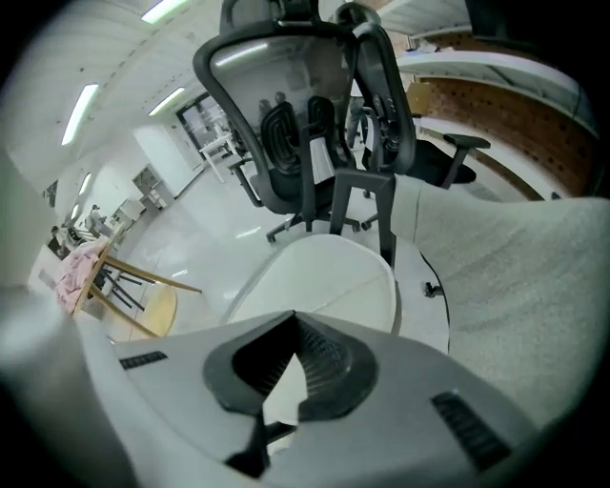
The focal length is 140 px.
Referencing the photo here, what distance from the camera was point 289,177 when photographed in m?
0.533

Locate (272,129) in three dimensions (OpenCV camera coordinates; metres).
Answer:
(-0.089, -0.382, 0.404)

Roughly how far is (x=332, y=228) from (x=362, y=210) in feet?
2.624

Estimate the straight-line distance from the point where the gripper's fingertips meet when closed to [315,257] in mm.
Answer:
244

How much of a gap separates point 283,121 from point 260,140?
10.1cm

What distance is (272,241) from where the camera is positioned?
108.8 cm

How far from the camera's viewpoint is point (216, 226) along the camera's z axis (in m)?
1.542

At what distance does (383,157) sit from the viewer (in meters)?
0.559

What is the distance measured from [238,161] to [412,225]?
673 mm

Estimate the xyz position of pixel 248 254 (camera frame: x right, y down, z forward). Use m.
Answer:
(-0.399, 0.092, 1.099)

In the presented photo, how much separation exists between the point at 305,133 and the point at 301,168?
0.408ft

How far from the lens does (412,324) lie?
0.505 metres

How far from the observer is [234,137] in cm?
210.4

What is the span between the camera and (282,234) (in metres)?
1.116

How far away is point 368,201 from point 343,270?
98.5 cm

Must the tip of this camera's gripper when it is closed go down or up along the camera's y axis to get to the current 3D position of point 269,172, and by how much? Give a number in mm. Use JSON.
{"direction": "up", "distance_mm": 316}

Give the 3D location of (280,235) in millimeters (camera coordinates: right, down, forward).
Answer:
(-143, -58, 1118)

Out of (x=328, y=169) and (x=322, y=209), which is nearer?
(x=328, y=169)

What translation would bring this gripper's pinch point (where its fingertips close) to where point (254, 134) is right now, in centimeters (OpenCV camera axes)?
(-13.1, -39.4, 27.3)

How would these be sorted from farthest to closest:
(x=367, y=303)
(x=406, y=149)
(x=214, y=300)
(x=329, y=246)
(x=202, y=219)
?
1. (x=202, y=219)
2. (x=214, y=300)
3. (x=406, y=149)
4. (x=329, y=246)
5. (x=367, y=303)

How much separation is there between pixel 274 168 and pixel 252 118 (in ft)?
0.616

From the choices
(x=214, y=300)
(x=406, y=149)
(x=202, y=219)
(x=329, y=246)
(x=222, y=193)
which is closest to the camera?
(x=329, y=246)

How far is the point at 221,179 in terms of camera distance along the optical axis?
2456mm

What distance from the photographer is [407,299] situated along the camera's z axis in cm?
58.1

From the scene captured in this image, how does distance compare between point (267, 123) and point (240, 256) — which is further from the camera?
point (240, 256)

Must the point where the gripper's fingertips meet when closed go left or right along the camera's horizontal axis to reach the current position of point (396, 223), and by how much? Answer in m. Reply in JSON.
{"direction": "right", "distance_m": 0.190}

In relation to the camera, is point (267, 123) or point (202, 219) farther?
point (202, 219)
